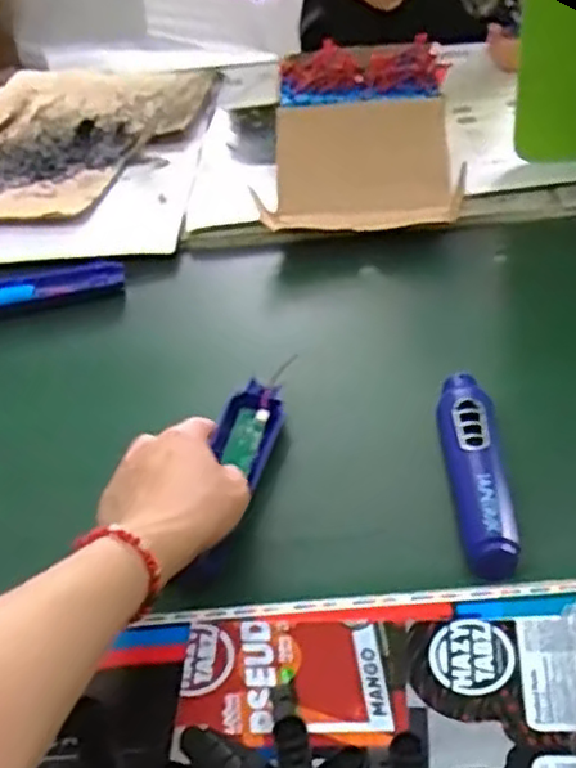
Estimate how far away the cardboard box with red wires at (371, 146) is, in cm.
82.8
